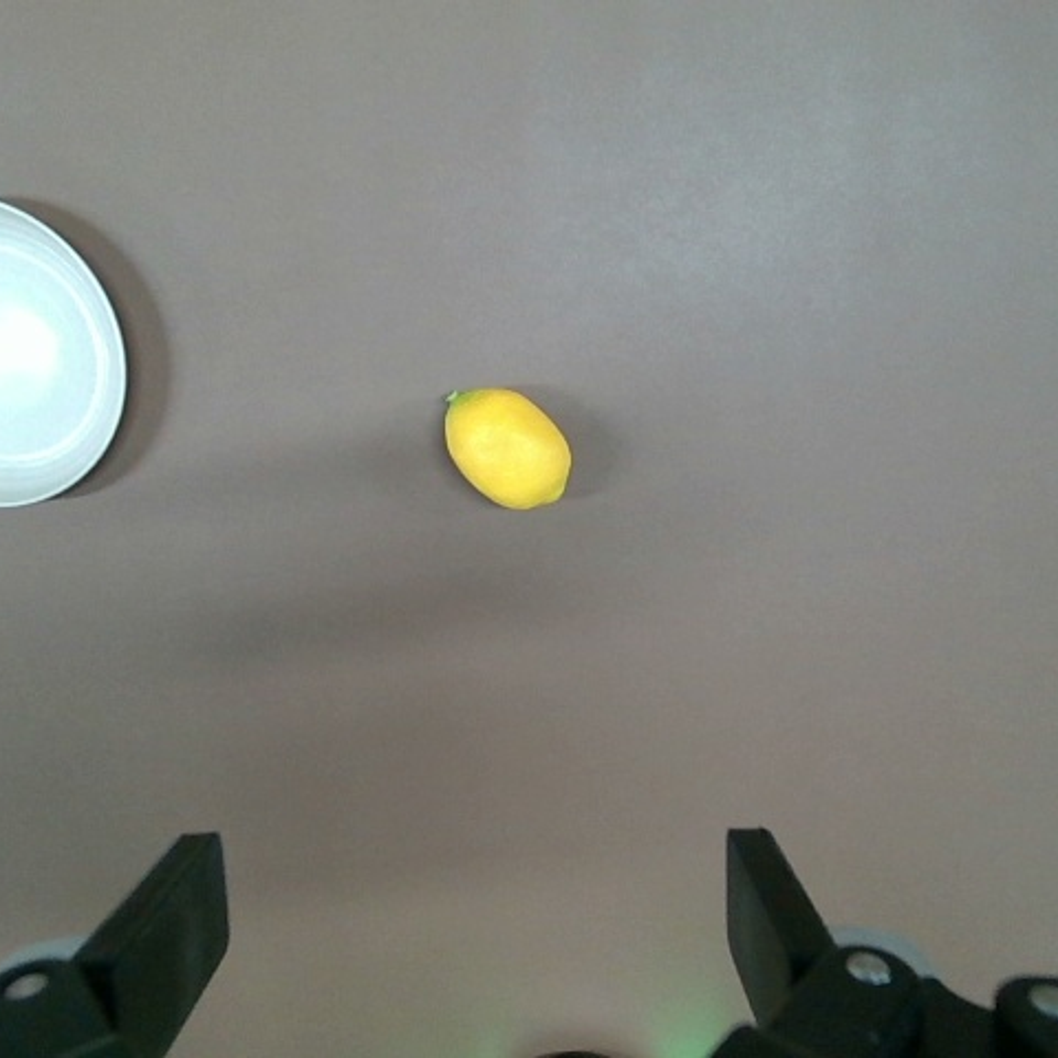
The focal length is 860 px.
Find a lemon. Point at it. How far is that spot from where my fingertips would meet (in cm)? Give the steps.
Where the fingertips would meet: pixel (478, 843), depth ≈ 16.4 cm
Lemon: pixel (508, 446), depth ≈ 50.8 cm
Forward = object depth − fingertip depth = 50.8 − 16.4 = 34.4 cm
Right of the fingertips ≈ -0.5 cm
Down from the fingertips ≈ -11.1 cm
Straight-line distance = √(forward² + right² + down²) = √(34.4² + (-0.5)² + (-11.1)²) = 36.1 cm
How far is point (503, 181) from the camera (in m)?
0.53
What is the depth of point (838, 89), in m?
0.51
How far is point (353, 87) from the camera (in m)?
0.52
